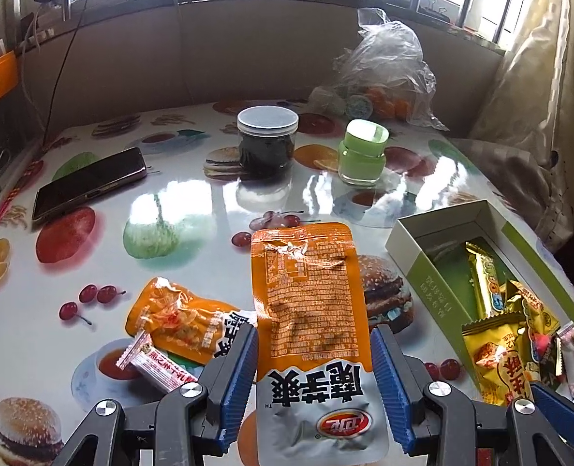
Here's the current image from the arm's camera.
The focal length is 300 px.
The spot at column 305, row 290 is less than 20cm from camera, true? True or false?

true

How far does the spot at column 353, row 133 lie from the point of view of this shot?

30.7cm

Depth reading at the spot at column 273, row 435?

9.9cm

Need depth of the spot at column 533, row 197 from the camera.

52.8cm

